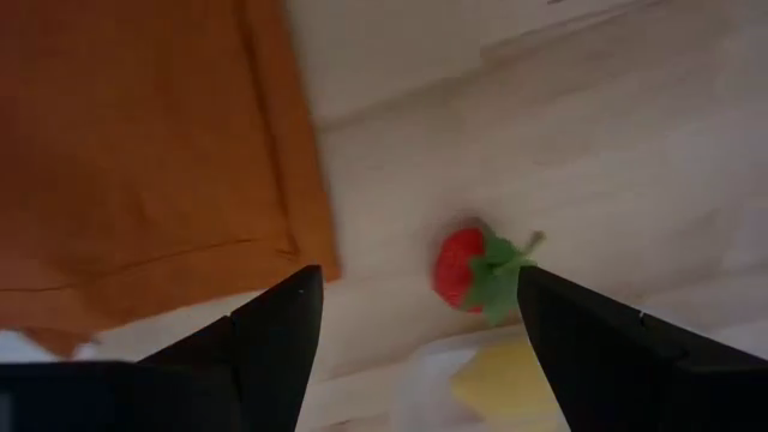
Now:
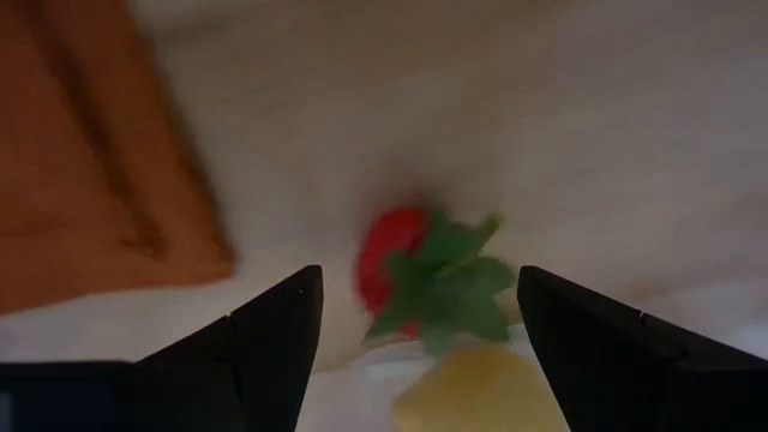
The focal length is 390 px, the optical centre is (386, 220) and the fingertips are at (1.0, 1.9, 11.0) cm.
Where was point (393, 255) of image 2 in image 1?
[461, 257]
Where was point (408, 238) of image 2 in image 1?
[472, 249]
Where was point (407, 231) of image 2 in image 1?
[471, 244]
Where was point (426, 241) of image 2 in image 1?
[484, 248]
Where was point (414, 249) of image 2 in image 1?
[476, 253]
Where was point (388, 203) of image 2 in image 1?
[456, 226]
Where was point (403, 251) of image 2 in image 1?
[469, 255]
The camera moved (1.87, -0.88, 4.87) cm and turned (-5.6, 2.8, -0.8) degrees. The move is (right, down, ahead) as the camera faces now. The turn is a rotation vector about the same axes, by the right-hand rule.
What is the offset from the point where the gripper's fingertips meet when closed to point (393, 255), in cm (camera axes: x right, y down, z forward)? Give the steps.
Same point in image 1: (461, 257)
Lens distortion: small
Corrected for the turn = (461, 257) rotated by (5.6, -2.8, 0.8) degrees = (441, 220)
Shift in x = 441 - 393 = 48 px
Pixels from centre = 441 - 386 = 55 px
Depth = (focal length * move right - pixels from centre * move ahead) / shift = (390 * 1.87 - 55 * 4.87) / 48 = (729.3 - 267.85) / 48 = 461.45 / 48 = 9.6 cm
Right of the camera = (x - centre x) * depth / focal length = (393 - 386) * 9.6 / 390 = 0.2 cm
Down from the camera = (y - centre y) * depth / focal length = (255 - 220) * 9.6 / 390 = 0.9 cm
Offset = (right, down, depth) - fingertips = (0.2, 0.9, 9.6) - (1.0, 1.9, 11.0) = (-0.8, -1.0, -1.4) cm
Would closing now pinch that exact spot? maybe
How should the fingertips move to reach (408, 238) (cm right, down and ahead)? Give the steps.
Same point in image 1: (472, 249)
Lens distortion: small
Corrected for the turn = (472, 249) rotated by (5.6, -2.8, 0.8) degrees = (452, 212)
Shift in x = 452 - 408 = 44 px
Pixels from centre = 452 - 386 = 66 px
Depth = (focal length * move right - pixels from centre * move ahead) / shift = (390 * 1.87 - 66 * 4.87) / 44 = (729.3 - 321.42) / 44 = 407.88 / 44 = 9.3 cm
Right of the camera = (x - centre x) * depth / focal length = (408 - 386) * 9.3 / 390 = 0.5 cm
Down from the camera = (y - centre y) * depth / focal length = (238 - 220) * 9.3 / 390 = 0.4 cm
Offset = (right, down, depth) - fingertips = (0.5, 0.4, 9.3) - (1.0, 1.9, 11.0) = (-0.5, -1.5, -1.7) cm
Would closing now pinch that exact spot? no
